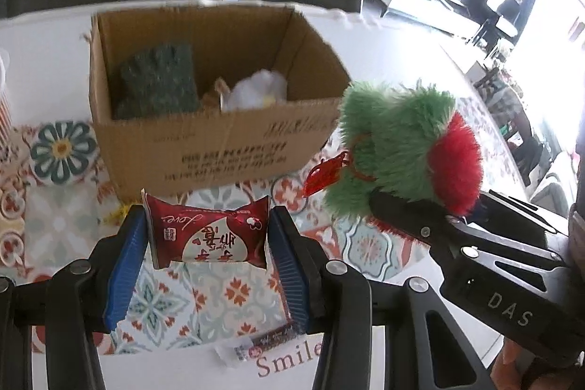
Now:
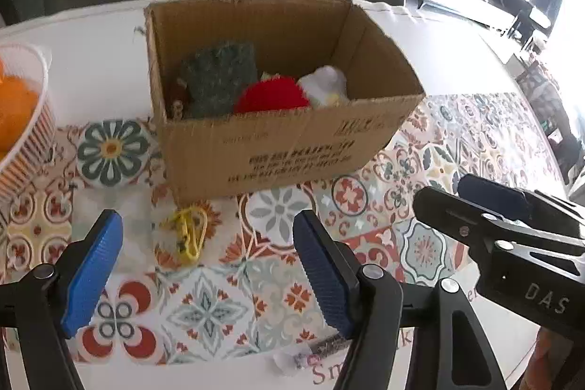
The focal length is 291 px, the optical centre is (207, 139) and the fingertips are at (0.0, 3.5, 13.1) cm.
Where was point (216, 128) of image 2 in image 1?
[145, 128]
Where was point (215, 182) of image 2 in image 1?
[153, 180]
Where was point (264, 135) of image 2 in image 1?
[191, 135]
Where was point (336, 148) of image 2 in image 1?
[268, 148]
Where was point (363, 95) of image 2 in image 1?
[302, 98]
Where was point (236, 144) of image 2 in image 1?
[166, 144]
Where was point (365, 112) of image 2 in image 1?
[293, 114]
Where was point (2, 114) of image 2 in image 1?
out of view
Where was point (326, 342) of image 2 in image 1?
[267, 335]
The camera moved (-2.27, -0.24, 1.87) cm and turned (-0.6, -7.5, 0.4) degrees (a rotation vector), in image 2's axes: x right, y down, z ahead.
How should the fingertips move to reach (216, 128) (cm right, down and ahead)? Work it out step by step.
Same point in image 1: (145, 128)
Lens distortion: small
Without the rotation = (145, 128) rotated by (0.6, 7.5, -0.4) degrees = (184, 125)
Parallax in x = 184 - 216 = -32 px
Pixels from centre = 184 - 207 = -23 px
Depth = (focal length × move right - pixels from centre × move ahead) / parallax = (291 × (-2.27) - (-23) × 1.87) / (-32) = (-660.57 - (-43.01)) / (-32) = -617.56 / (-32) = 19.3 cm
Right of the camera = (x - centre x) × depth / focal length = (216 - 207) × 19.3 / 291 = 0.6 cm
Down from the camera = (y - centre y) × depth / focal length = (128 - 139) × 19.3 / 291 = -0.7 cm
Offset = (right, down, depth) - fingertips = (0.6, -0.7, 19.3) - (0.0, 3.5, 13.1) = (0.6, -4.2, 6.2) cm
Is that point where the fingertips would close? no
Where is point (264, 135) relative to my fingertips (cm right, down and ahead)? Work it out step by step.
Same point in image 1: (191, 135)
Lens distortion: small
Without the rotation = (191, 135) rotated by (0.6, 7.5, -0.4) degrees = (229, 132)
Parallax in x = 229 - 264 = -35 px
Pixels from centre = 229 - 207 = 22 px
Depth = (focal length × move right - pixels from centre × move ahead) / parallax = (291 × (-2.27) - 22 × 1.87) / (-35) = (-660.57 - 41.14) / (-35) = -701.71 / (-35) = 20.0 cm
Right of the camera = (x - centre x) × depth / focal length = (264 - 207) × 20.0 / 291 = 3.9 cm
Down from the camera = (y - centre y) × depth / focal length = (135 - 139) × 20.0 / 291 = -0.3 cm
Offset = (right, down, depth) - fingertips = (3.9, -0.3, 20.0) - (0.0, 3.5, 13.1) = (3.9, -3.8, 6.9) cm
Is that point where the fingertips would close? no
